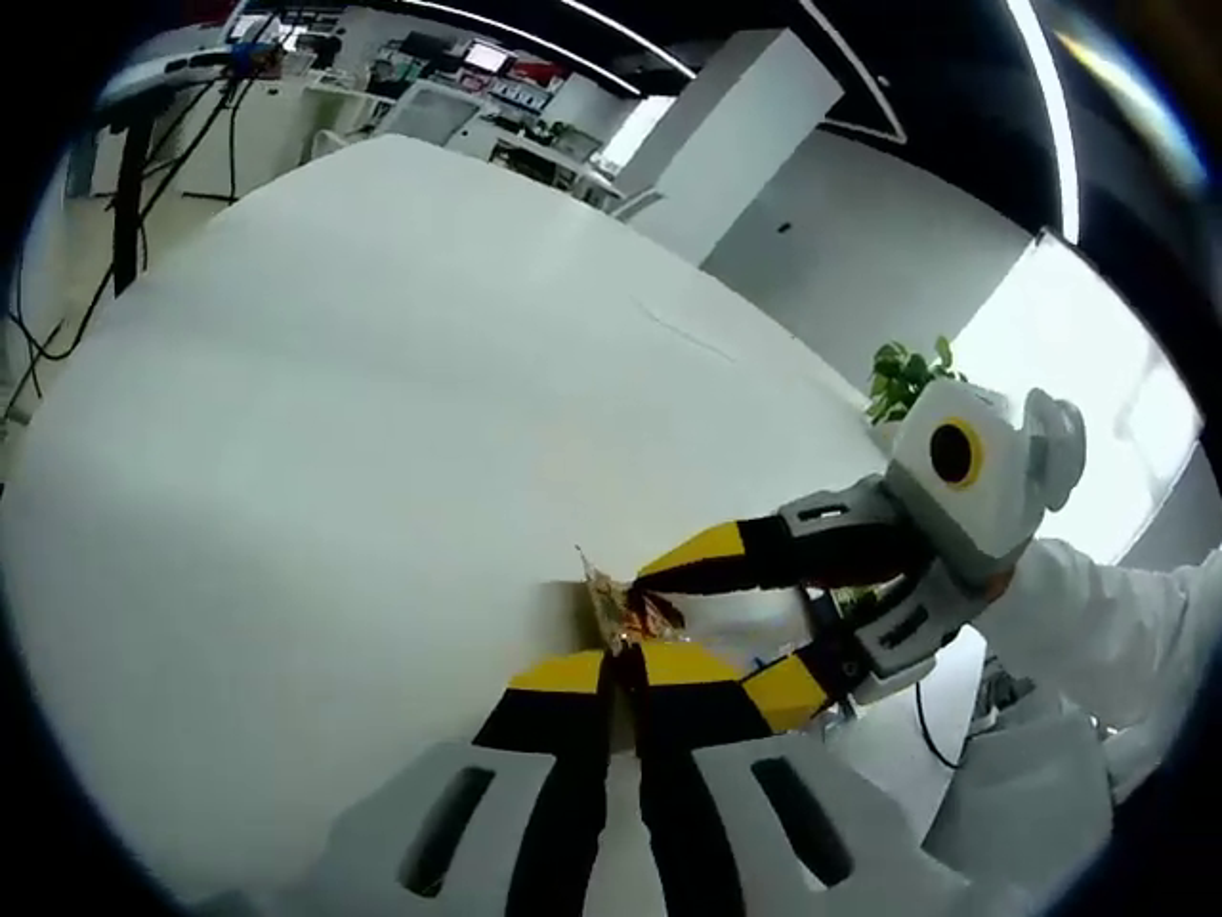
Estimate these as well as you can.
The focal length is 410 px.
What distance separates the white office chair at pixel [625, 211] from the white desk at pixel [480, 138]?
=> 91.5 centimetres
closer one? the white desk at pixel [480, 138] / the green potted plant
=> The green potted plant
